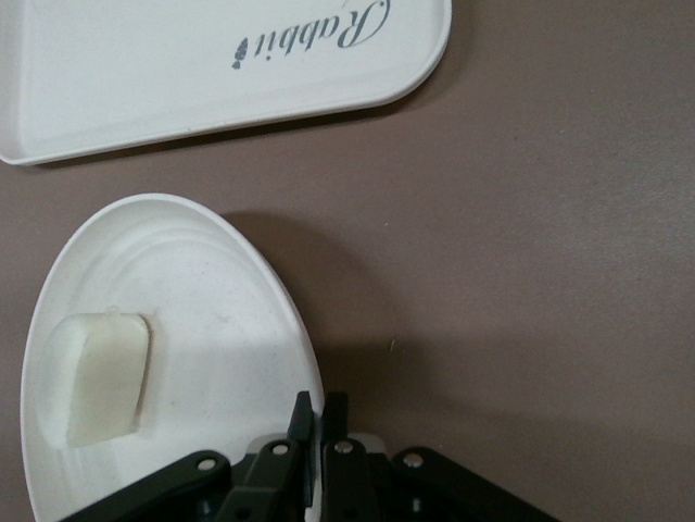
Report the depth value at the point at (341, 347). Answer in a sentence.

The depth at the point at (341, 347) is 0.192 meters.

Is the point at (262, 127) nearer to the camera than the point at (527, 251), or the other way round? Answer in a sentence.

When the point at (527, 251) and the point at (262, 127) are compared by distance to the camera, the closer is the point at (527, 251).

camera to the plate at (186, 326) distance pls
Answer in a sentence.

As far as I can tell, the plate at (186, 326) is 0.208 meters from the camera.

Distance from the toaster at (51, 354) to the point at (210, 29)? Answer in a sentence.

No toaster in view, so I can't say.

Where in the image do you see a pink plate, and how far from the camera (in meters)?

I don't see any pink plate in this image.

